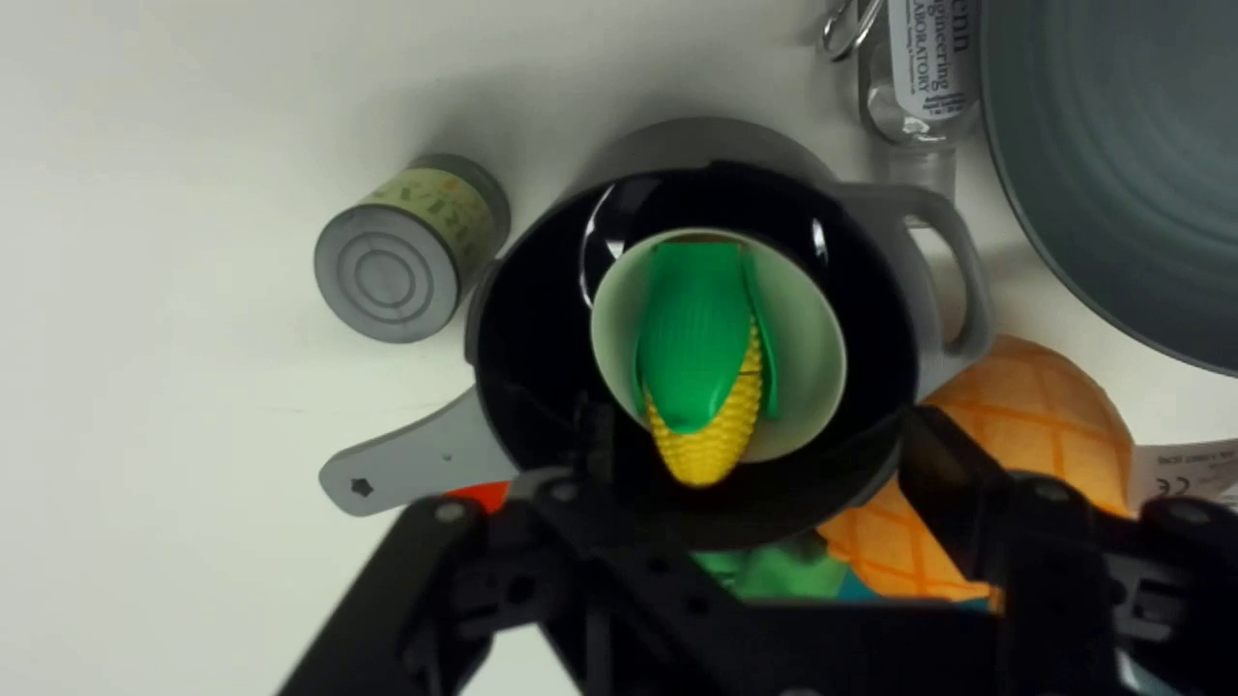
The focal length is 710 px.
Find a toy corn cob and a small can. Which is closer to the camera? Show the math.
Toy corn cob: at (702, 370), depth ~ 17.5 cm
Small can: at (406, 247), depth ~ 20.3 cm
Depths: 17.5 < 20.3
Closer: toy corn cob
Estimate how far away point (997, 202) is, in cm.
24.2
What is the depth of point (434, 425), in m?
0.217
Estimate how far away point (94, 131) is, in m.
0.260
